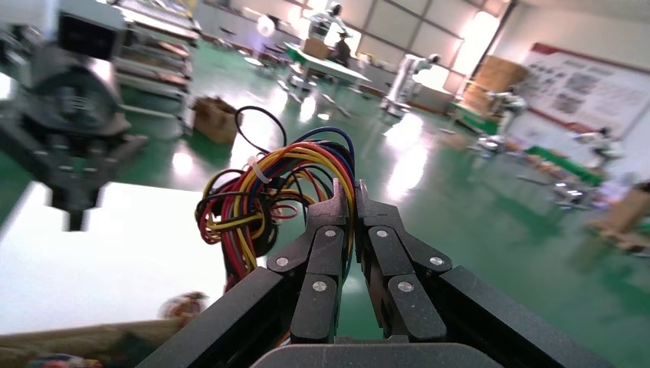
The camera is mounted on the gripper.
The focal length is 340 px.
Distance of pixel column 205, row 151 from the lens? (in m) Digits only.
2.73
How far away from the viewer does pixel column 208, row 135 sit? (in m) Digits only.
2.94
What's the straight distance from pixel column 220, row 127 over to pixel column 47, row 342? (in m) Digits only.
2.69
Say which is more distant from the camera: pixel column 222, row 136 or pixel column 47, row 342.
pixel column 222, row 136
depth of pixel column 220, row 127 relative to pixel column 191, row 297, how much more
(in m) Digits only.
2.44
